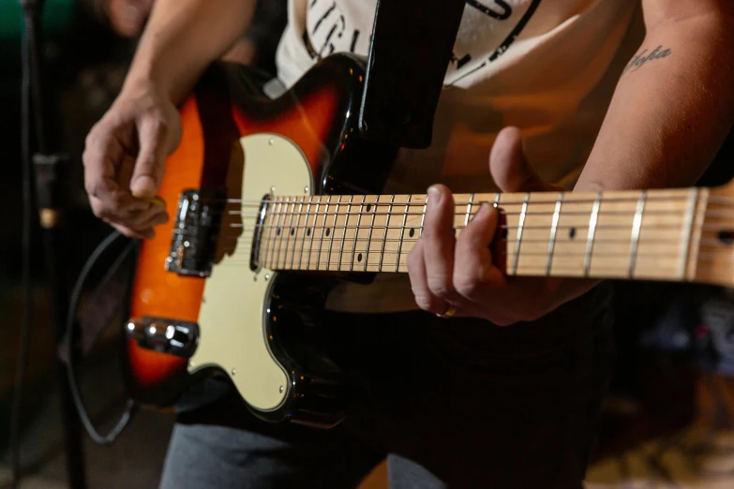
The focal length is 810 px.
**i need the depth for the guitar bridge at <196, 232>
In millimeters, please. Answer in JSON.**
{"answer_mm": 677}

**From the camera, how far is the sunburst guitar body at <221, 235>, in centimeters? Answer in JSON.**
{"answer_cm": 66.5}

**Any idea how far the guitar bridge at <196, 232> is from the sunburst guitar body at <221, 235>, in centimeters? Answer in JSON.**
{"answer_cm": 2.6}

